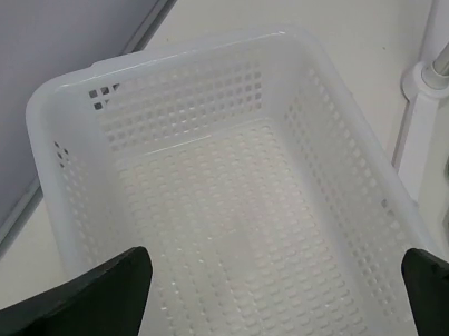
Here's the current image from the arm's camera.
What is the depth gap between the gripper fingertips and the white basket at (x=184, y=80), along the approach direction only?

approximately 27.2 cm

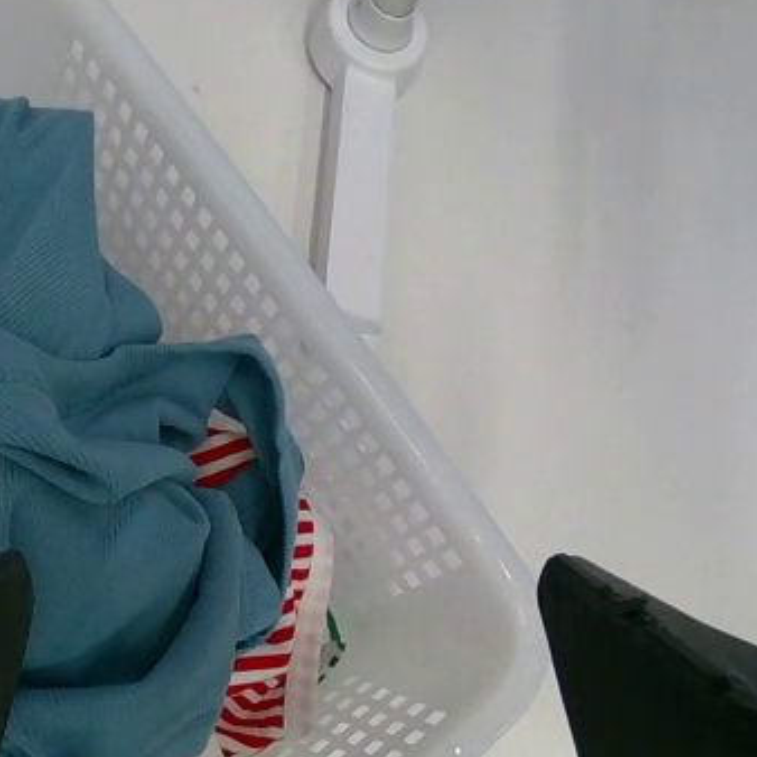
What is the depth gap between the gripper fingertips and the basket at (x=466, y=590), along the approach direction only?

approximately 8.6 cm

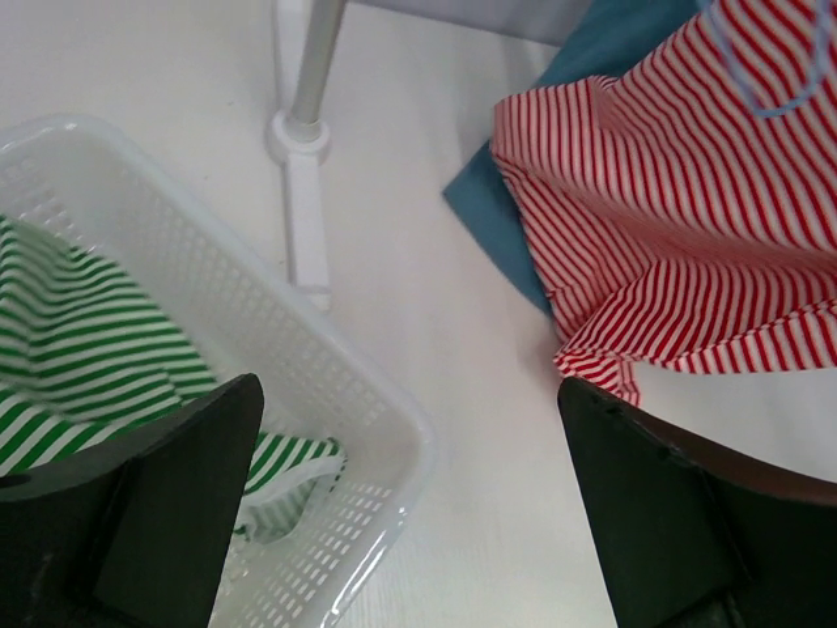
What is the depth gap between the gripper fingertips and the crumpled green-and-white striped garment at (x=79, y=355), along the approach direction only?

approximately 9.9 cm

